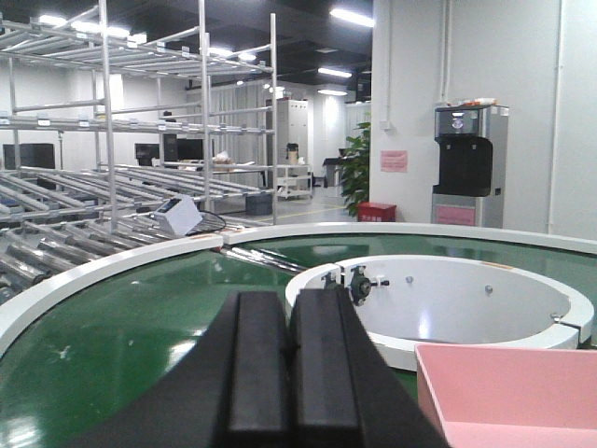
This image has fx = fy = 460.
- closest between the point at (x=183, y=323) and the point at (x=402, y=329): the point at (x=183, y=323)
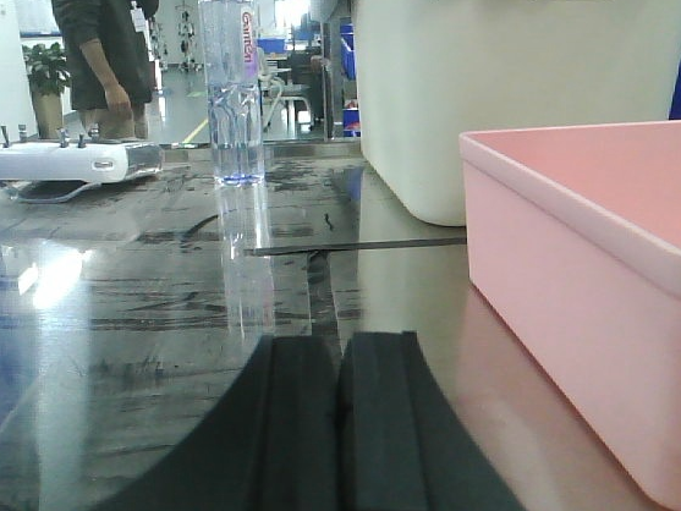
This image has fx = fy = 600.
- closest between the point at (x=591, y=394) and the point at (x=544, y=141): the point at (x=591, y=394)
